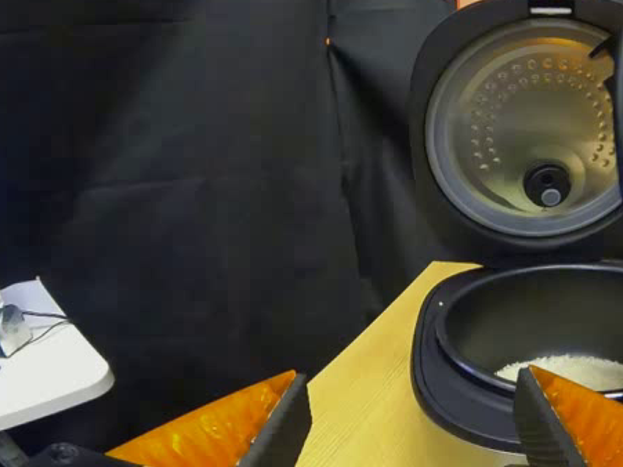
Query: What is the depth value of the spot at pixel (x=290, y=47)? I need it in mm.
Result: Roughly 824 millimeters.
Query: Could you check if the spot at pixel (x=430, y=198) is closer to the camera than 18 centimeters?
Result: no
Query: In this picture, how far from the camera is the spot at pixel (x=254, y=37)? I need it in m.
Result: About 0.797 meters.
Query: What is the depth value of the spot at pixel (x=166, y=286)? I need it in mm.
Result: Roughly 867 millimeters.
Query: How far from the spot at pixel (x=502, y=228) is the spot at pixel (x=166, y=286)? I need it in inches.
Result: Around 28.4 inches.
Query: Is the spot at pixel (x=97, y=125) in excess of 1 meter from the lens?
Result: no
